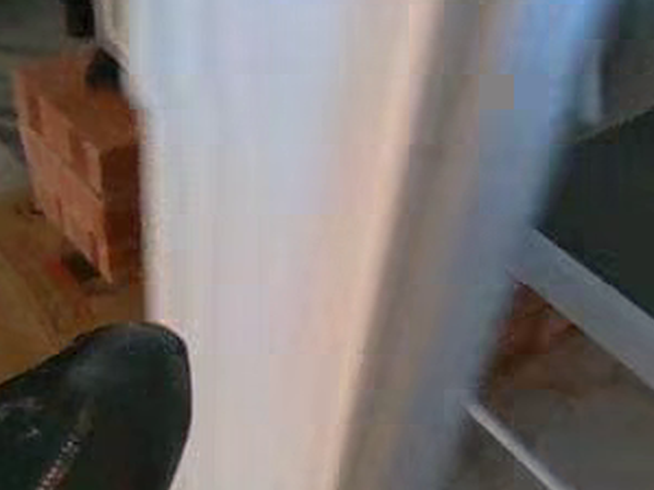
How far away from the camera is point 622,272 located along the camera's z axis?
59.5 centimetres

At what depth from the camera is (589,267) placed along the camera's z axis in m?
0.598

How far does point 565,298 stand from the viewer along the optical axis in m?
0.615

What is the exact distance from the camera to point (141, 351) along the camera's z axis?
0.292ft

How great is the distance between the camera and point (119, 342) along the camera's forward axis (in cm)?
8.8

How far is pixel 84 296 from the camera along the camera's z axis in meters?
1.050

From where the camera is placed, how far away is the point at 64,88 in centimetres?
103.9

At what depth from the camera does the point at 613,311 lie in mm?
586

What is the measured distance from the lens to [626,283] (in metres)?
0.588
